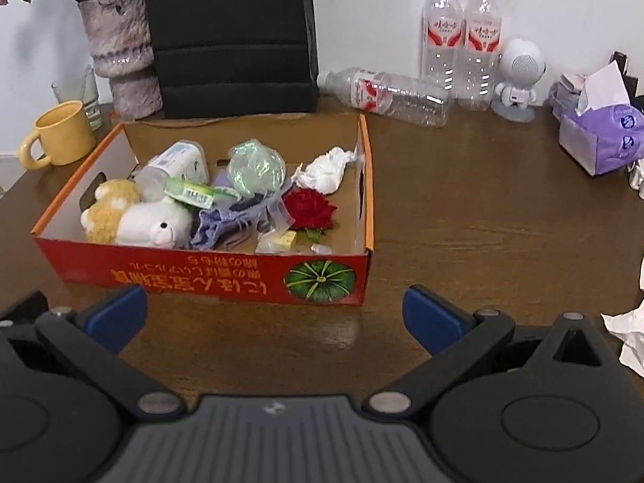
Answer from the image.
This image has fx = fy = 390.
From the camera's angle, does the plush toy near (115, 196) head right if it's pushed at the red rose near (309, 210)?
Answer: yes
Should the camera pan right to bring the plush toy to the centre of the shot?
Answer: no
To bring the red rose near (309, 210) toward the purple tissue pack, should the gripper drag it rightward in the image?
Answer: yes
